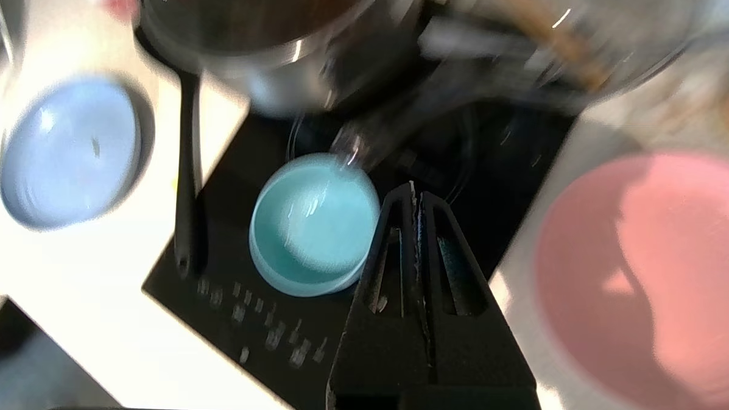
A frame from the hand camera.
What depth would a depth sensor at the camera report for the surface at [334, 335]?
36.4 centimeters
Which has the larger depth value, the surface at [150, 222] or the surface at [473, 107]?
The surface at [150, 222]
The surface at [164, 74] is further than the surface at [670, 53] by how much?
18.9 centimeters
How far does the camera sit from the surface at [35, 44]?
61.1 centimeters
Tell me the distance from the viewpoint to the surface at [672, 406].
26.9 centimeters
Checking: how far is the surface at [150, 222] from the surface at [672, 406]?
51.9 centimeters
